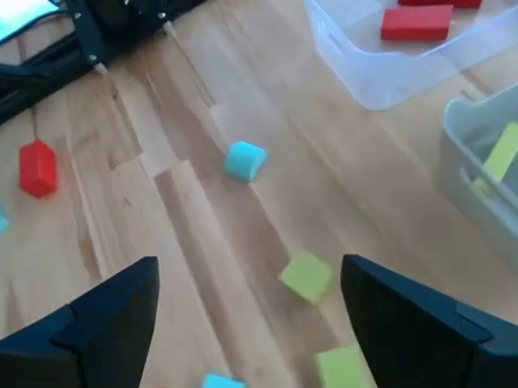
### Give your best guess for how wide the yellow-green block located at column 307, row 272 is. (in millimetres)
33

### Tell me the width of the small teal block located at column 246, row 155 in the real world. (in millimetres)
35

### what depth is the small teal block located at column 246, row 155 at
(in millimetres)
367

